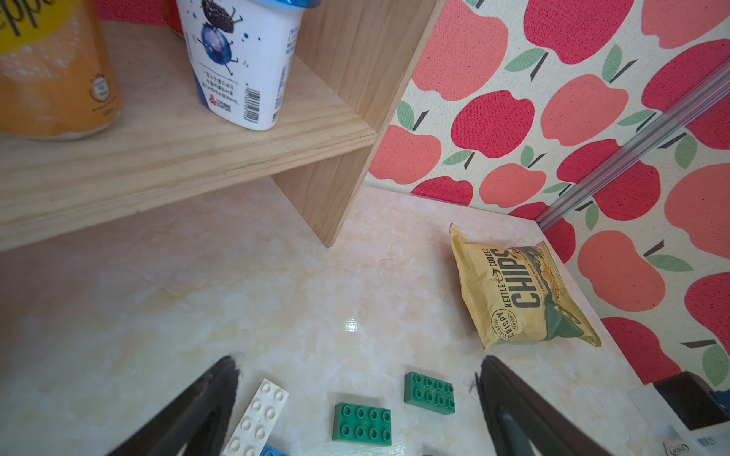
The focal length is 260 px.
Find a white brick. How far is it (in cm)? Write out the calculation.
Location: (257, 418)
Edges: (242, 416), (270, 432)
Size in pixels = sqrt((270 - 242)**2 + (432 - 416)**2) = 32 px
Real size ~ 3.2 cm
Depth = focal length * real size / size in pixels = 260 * 3.2 / 32 = 26.0 cm
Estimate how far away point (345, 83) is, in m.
0.29
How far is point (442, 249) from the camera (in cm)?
54.0
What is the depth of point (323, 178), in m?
0.38
